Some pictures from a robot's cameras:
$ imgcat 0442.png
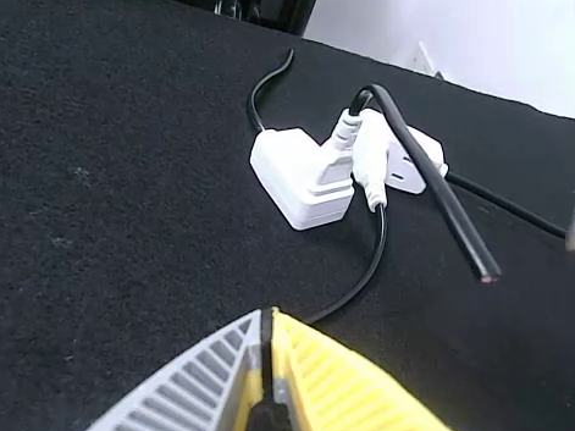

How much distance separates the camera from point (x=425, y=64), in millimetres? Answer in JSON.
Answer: {"answer_mm": 1574}
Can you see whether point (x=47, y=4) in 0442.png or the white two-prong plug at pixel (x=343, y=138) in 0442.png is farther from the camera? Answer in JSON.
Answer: {"answer": "point (x=47, y=4) in 0442.png"}
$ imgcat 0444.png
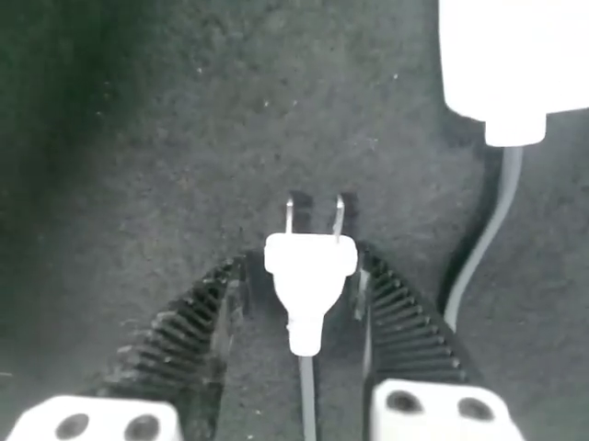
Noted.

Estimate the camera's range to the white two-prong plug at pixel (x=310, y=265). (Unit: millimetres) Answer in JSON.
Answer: {"answer_mm": 107}
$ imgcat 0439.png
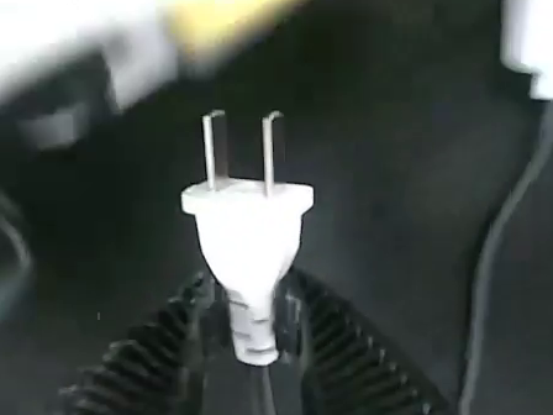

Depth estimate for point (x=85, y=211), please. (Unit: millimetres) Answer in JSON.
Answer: {"answer_mm": 180}
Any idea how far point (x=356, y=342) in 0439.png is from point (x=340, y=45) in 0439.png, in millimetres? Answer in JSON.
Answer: {"answer_mm": 89}
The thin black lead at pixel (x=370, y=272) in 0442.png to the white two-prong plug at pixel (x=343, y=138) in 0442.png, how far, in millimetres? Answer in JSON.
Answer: {"answer_mm": 59}
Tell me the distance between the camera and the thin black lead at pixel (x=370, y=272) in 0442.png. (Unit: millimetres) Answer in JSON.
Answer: {"answer_mm": 239}
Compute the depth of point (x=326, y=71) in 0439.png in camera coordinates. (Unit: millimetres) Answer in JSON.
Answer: {"answer_mm": 162}
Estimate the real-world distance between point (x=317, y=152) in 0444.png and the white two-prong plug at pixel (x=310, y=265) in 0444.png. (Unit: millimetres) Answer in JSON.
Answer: {"answer_mm": 29}
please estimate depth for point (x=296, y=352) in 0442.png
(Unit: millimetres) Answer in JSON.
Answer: {"answer_mm": 125}
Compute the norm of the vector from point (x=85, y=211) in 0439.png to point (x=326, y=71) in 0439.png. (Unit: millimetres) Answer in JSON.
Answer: {"answer_mm": 88}
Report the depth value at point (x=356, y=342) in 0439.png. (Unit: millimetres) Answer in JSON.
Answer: {"answer_mm": 107}
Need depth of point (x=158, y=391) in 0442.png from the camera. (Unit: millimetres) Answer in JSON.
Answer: {"answer_mm": 106}
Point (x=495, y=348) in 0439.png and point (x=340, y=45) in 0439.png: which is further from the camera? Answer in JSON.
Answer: {"answer": "point (x=495, y=348) in 0439.png"}
